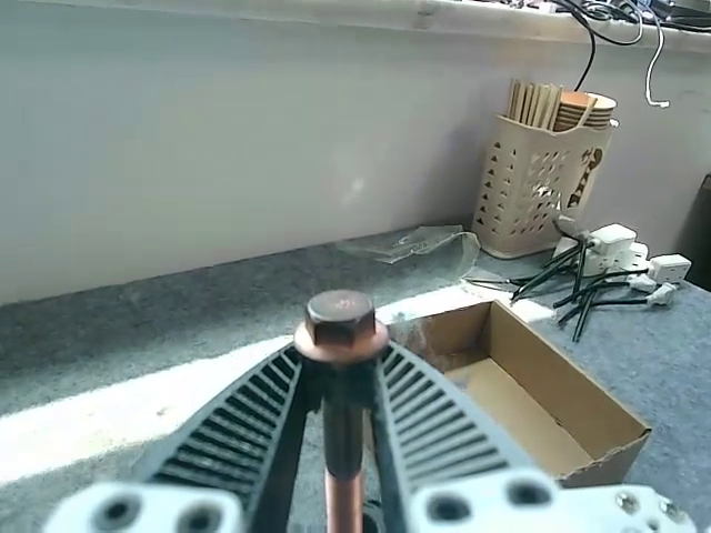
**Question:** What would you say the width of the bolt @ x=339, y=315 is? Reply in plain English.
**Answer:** About 1.6 cm.

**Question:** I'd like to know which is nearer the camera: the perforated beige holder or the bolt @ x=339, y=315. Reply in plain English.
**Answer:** The bolt is nearer the lens.

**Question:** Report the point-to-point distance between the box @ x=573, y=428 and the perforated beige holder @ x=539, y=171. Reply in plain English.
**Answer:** Looks like 30.9 cm.

